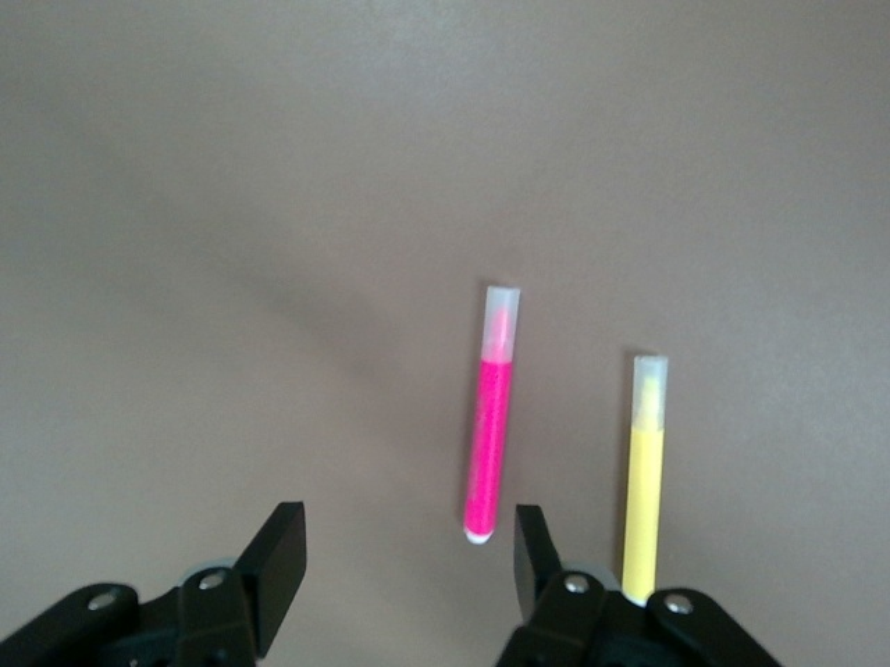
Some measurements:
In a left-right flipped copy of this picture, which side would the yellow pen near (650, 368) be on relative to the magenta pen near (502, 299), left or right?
Left

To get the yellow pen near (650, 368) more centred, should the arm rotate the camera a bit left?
No

